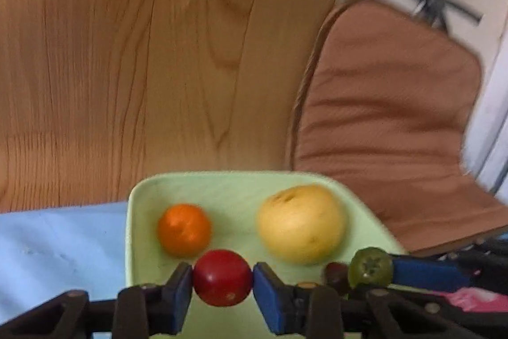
Input: How wide does the yellow fruit measure? A rough figure will do. Spell it out.
Output: sixty-three millimetres
